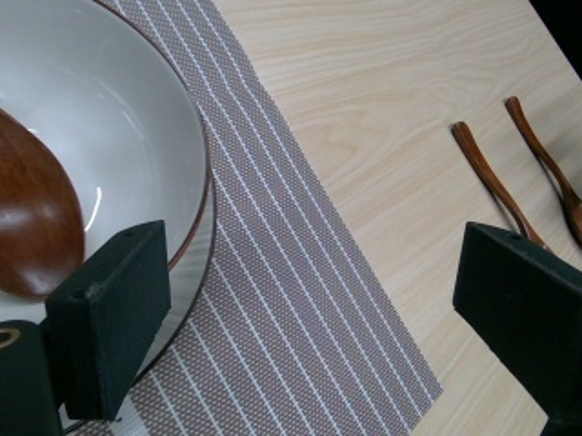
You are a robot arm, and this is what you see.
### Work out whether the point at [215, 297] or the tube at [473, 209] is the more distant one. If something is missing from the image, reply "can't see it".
can't see it

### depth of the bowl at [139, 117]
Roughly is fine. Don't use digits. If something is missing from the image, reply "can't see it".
fifteen centimetres

